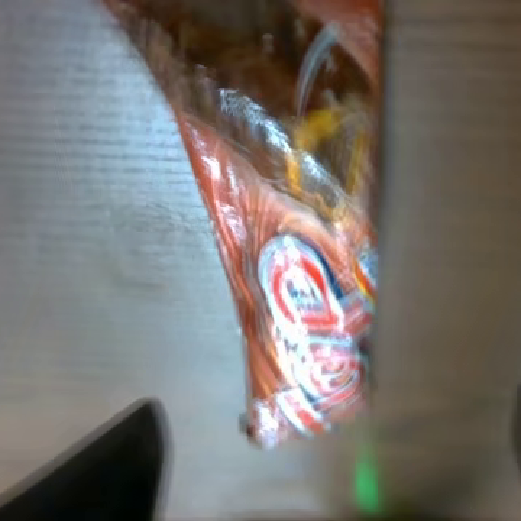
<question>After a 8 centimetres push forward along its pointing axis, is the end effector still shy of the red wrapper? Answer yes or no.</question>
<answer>no</answer>
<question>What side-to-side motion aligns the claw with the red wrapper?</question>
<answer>1.3 centimetres left</answer>
